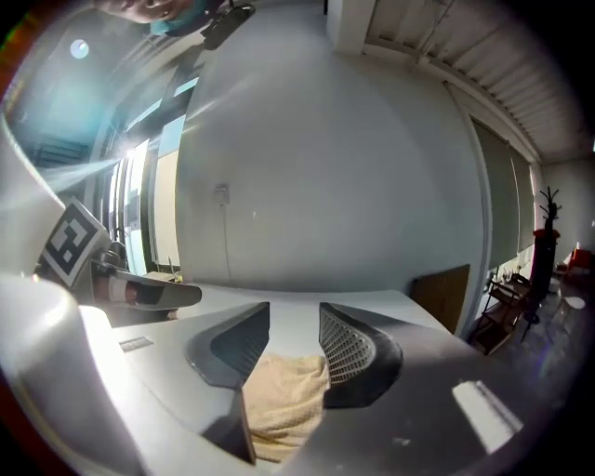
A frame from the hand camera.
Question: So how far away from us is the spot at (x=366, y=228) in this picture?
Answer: Roughly 0.670 metres from the viewpoint.

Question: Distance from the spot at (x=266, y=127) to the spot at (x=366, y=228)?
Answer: That's roughly 0.785 metres.

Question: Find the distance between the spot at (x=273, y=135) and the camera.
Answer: It's roughly 0.678 metres from the lens.

